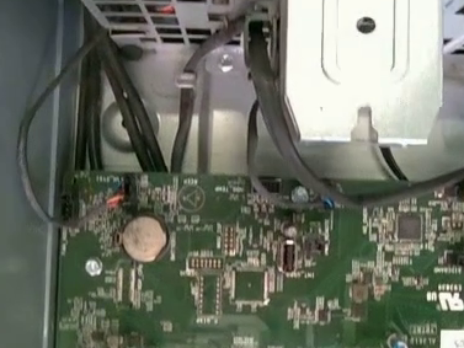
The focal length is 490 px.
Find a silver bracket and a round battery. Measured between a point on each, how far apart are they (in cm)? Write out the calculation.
Silver bracket: at (366, 32), depth ≈ 14.9 cm
Round battery: at (145, 235), depth ≈ 22.0 cm
Offset in the image plane ≈ 10.8 cm
Depth offset = 22.0 − 14.9 = 7.1 cm
Distance = √(offset in the image plane² + depth offset²) = √(10.8² + 7.1²) = 12.9 cm
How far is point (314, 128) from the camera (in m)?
0.147
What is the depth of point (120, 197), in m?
0.207
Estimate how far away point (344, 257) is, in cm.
22.7
